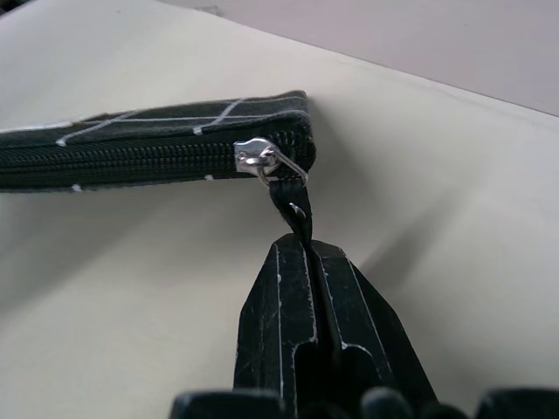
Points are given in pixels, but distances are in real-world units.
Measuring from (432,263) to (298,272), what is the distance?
0.08m

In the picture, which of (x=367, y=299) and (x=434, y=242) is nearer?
(x=367, y=299)

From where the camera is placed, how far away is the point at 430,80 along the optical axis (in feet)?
0.65

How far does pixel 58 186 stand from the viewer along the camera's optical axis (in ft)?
0.34

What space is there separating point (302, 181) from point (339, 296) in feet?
0.10

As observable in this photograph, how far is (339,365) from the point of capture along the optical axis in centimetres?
5.8

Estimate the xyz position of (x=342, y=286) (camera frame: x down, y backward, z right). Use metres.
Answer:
(0.015, -0.067, 0.013)

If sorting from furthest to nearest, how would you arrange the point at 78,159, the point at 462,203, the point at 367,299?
the point at 462,203
the point at 78,159
the point at 367,299

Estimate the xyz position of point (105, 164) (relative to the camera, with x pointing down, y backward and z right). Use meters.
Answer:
(-0.013, -0.096, -0.048)

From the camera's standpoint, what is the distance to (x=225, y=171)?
0.09m

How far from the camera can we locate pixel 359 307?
6.3 cm

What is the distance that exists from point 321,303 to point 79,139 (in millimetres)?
84

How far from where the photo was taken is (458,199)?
140 millimetres

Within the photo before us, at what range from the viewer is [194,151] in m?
0.09

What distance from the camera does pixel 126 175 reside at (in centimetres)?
9.6

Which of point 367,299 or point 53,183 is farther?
point 53,183

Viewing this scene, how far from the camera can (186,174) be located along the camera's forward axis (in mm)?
92

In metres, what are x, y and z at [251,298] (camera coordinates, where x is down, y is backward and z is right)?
(0.018, -0.072, -0.005)

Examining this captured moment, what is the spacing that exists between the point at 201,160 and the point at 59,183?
0.05 m

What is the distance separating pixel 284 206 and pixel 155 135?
0.04 metres

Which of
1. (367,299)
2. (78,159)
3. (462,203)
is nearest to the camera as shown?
(367,299)

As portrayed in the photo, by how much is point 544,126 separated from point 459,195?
61 millimetres

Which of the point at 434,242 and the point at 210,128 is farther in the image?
the point at 434,242
